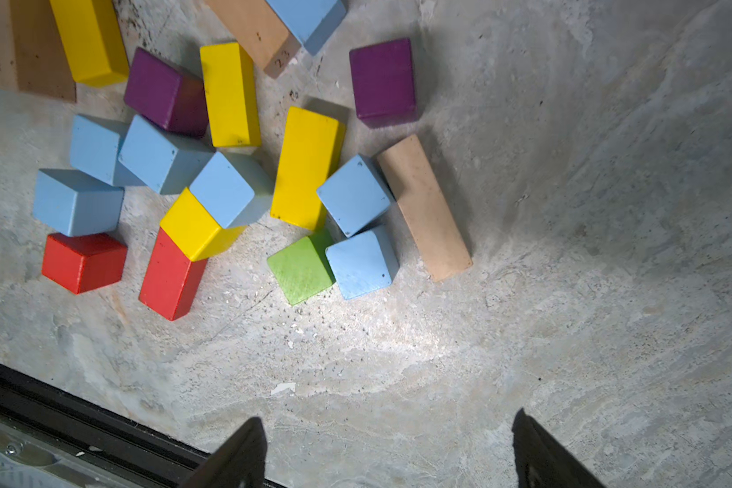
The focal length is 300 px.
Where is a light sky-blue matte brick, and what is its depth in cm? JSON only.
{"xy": [231, 187], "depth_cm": 16.5}
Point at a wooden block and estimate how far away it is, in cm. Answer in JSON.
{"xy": [406, 167], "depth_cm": 16.4}
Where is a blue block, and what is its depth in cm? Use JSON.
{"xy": [77, 204], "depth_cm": 18.6}
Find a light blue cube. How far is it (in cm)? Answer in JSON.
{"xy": [362, 258], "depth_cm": 16.2}
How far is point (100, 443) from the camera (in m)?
0.27
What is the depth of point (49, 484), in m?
0.28
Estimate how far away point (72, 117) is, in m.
0.20
